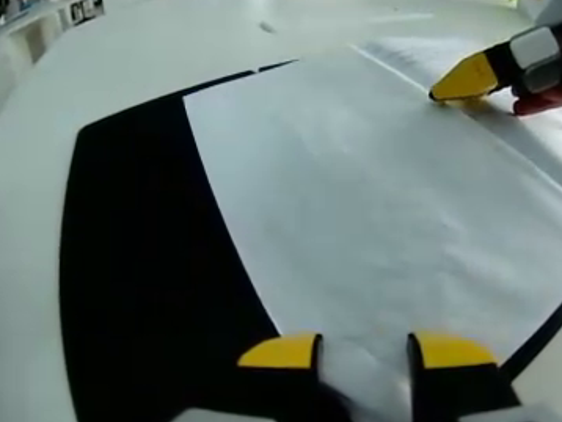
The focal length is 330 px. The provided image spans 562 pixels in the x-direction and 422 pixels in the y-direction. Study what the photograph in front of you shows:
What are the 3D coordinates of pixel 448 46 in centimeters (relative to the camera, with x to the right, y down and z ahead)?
(18.9, -19.6, 31.9)

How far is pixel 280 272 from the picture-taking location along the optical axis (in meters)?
0.15

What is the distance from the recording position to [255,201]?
0.18 metres

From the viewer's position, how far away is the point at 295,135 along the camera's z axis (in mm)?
219

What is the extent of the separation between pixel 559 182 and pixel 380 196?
122mm

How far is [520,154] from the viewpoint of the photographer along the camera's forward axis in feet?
0.58

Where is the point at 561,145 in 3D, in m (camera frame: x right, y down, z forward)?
(0.205, -0.047, 0.177)

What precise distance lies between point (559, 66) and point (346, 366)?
0.23 m

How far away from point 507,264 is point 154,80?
0.35 meters

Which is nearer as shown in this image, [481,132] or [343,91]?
[481,132]

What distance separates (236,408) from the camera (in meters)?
0.08

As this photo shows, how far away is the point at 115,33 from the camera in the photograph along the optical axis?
1.716 feet

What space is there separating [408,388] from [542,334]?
0.225 ft

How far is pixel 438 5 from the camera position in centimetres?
52.0

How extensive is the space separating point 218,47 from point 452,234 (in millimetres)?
346

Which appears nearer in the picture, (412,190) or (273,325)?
(273,325)

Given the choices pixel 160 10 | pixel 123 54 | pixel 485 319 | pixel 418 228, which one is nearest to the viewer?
pixel 485 319

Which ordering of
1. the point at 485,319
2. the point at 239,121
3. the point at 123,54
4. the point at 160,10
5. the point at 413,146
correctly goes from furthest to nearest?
1. the point at 160,10
2. the point at 123,54
3. the point at 239,121
4. the point at 413,146
5. the point at 485,319

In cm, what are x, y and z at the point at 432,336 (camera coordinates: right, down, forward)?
(5.0, 4.5, 10.0)

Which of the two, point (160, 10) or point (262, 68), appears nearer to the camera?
point (262, 68)

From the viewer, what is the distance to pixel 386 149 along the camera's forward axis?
0.648 feet

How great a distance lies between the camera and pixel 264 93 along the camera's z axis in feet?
0.87

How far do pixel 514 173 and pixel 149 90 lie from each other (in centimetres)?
32.9
